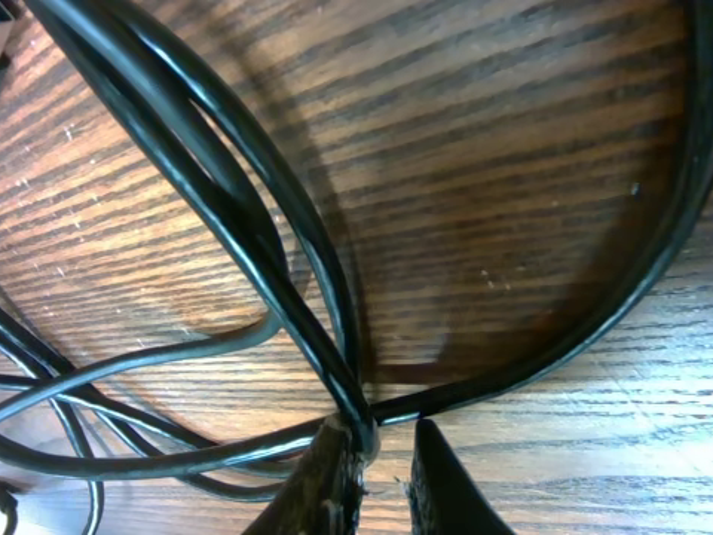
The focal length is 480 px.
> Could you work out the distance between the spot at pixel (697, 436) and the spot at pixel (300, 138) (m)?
0.08
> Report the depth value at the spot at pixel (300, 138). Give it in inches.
3
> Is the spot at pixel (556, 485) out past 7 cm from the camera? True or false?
true
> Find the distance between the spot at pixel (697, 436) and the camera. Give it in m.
0.08
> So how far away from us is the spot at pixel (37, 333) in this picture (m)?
0.16
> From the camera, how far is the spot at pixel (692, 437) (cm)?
8
